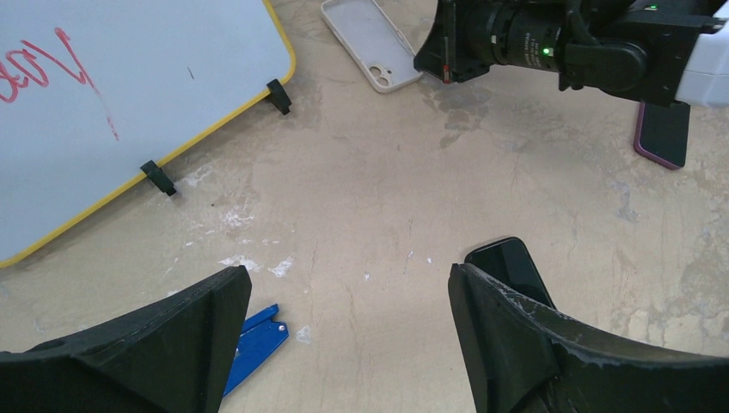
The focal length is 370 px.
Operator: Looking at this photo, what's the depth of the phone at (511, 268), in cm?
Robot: 40.1 cm
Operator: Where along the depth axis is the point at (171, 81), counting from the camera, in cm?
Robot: 34.0 cm
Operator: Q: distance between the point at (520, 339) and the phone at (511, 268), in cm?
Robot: 34.0 cm
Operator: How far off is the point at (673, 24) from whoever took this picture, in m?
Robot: 0.230 m
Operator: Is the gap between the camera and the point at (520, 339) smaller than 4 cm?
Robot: no
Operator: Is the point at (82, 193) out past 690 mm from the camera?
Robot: no
